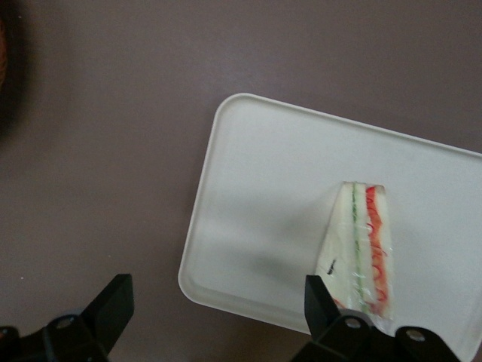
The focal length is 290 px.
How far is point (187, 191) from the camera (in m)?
0.364
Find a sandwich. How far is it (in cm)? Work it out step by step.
Location: (361, 240)
Endpoints: (321, 246), (391, 254)
Apparent size = √((391 − 321)² + (254 − 246)²) = 70 px
Real size ≈ 7.8 cm
Depth = focal length × real size ÷ apparent size = 290 × 7.8 ÷ 70 = 32.3 cm
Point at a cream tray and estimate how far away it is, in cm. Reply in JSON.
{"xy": [256, 188], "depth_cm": 35.4}
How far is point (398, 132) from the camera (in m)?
0.330
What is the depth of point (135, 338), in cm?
40.3
